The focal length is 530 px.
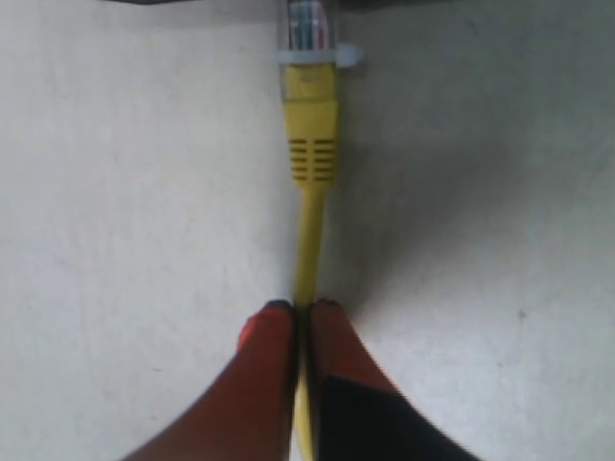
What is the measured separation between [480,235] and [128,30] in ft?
0.314

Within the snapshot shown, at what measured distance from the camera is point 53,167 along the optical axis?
0.476 feet

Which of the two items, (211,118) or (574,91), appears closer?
(574,91)

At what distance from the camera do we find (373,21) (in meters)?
0.110

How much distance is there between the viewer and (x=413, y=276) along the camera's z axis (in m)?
0.125

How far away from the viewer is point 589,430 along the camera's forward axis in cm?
12.4

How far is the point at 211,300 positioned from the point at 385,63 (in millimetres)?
75

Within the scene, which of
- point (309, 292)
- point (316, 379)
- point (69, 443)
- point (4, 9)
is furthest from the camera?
point (69, 443)

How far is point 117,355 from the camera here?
15.8 centimetres

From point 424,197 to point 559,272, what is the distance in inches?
1.25

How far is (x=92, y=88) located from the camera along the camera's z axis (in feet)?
0.441

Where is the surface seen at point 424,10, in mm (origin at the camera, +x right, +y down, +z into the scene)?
(24, -45, 107)

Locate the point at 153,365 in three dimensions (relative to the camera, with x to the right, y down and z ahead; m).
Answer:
(-0.044, 0.038, 0.155)

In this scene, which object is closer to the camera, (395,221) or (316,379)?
(316,379)

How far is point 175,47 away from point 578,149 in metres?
0.091

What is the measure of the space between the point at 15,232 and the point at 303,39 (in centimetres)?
10.8

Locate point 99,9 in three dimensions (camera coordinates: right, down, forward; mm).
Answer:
(-51, -54, 127)

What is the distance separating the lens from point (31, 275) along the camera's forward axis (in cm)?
15.9

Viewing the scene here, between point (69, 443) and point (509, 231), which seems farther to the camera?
point (69, 443)

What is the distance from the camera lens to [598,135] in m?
0.106

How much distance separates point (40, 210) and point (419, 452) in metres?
0.126

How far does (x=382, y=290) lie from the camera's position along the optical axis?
0.128 metres

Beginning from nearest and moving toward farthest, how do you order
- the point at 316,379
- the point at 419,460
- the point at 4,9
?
the point at 419,460
the point at 316,379
the point at 4,9
